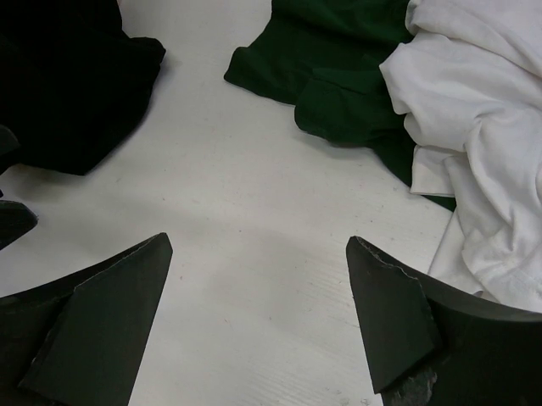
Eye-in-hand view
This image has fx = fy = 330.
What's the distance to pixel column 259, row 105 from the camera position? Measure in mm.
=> 373
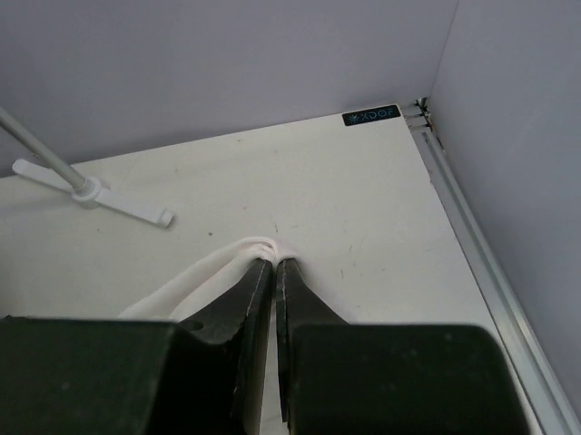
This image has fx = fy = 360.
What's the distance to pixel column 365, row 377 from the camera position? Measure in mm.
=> 32
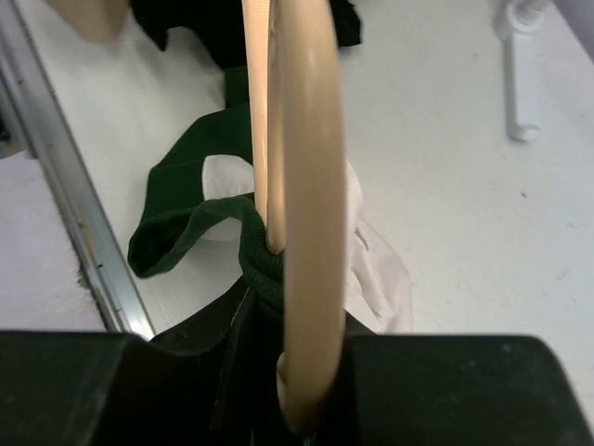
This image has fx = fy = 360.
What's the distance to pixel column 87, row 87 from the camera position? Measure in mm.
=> 432
